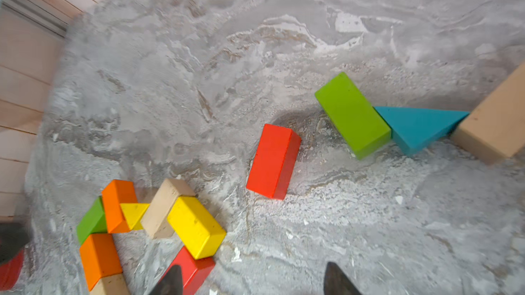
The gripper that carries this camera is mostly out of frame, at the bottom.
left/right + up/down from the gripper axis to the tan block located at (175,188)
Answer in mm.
Left: 90 mm, down: 71 mm.
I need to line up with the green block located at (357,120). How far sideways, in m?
Right: 0.078 m.
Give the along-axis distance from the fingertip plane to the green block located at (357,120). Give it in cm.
10.9 cm.
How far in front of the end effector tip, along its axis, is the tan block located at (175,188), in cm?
15.0 cm.
